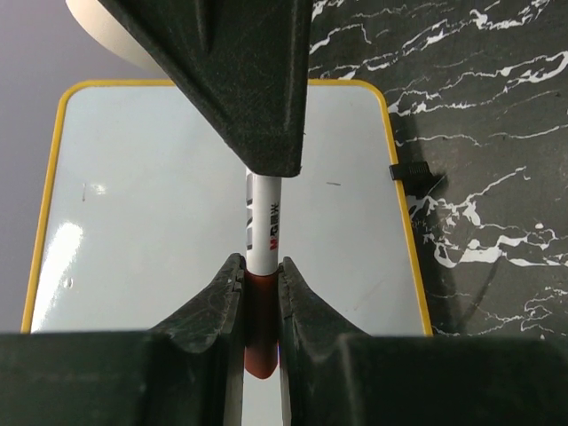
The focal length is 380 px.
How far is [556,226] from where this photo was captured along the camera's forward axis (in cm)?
25.4

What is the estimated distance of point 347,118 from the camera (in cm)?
33.3

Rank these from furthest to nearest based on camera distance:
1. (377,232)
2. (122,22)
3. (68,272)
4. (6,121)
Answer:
(6,121) > (377,232) > (68,272) > (122,22)

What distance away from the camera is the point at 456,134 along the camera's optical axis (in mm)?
318

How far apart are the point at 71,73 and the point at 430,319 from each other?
0.62 m

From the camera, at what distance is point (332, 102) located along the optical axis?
33.7 cm

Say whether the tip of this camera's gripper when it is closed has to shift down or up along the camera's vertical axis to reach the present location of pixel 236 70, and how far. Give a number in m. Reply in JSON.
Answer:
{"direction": "up", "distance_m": 0.053}

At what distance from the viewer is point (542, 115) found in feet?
0.90

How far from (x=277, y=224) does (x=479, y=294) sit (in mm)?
226

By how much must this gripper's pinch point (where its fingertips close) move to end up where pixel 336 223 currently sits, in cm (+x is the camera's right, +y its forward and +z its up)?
(4.9, 14.6, 1.1)

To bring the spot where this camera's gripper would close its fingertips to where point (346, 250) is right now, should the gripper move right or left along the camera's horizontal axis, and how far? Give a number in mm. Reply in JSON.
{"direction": "right", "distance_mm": 55}

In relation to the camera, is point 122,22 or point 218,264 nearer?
point 122,22

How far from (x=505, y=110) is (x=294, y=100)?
0.26m

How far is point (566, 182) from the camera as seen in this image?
256mm

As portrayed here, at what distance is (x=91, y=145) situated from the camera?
0.30 m

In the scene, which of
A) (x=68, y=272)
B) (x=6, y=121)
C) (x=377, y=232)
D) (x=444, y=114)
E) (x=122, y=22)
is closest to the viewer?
(x=122, y=22)

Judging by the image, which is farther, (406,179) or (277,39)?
(406,179)

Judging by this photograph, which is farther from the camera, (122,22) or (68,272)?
(68,272)

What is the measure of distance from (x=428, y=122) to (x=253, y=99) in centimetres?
28.5

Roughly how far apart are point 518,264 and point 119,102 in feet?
1.07

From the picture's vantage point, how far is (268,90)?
3.59 inches

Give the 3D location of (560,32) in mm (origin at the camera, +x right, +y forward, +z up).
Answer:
(196, 278, 128)

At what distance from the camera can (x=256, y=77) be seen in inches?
3.56

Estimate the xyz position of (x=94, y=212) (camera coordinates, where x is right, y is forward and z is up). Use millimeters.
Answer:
(-140, 277, 0)

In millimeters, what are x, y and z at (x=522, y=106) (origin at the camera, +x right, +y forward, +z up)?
(174, 286, 78)

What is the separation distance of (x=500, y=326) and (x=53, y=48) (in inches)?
26.72

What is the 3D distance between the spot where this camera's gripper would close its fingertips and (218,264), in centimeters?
13.0
